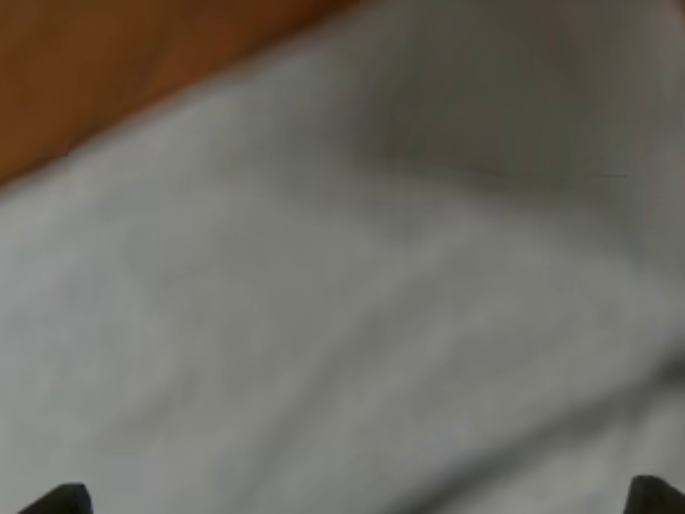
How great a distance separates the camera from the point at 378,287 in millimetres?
188

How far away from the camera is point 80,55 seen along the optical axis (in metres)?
0.207

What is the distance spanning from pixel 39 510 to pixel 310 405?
0.113m

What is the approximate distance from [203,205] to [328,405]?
0.205 feet

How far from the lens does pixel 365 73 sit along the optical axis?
0.616 ft

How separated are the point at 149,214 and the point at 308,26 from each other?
6.6cm

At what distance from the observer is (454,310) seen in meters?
0.183

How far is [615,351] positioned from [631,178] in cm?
4.1

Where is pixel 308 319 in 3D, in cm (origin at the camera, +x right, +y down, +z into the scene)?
(-0.9, 1.6, 19.2)

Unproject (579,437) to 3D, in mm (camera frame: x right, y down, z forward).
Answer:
(57, 44, 177)

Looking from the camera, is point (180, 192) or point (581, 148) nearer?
point (581, 148)

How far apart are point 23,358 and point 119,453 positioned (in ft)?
0.130

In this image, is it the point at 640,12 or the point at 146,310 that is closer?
the point at 640,12

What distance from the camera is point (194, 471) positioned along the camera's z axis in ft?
0.657

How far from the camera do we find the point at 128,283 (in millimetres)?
204

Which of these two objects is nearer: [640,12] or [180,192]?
[640,12]

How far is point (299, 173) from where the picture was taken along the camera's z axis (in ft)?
0.631

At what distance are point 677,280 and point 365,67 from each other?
0.092 meters

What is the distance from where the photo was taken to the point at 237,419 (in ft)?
0.647

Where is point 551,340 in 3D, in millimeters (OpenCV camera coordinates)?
(51, 20, 178)

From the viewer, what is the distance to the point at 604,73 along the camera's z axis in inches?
6.86
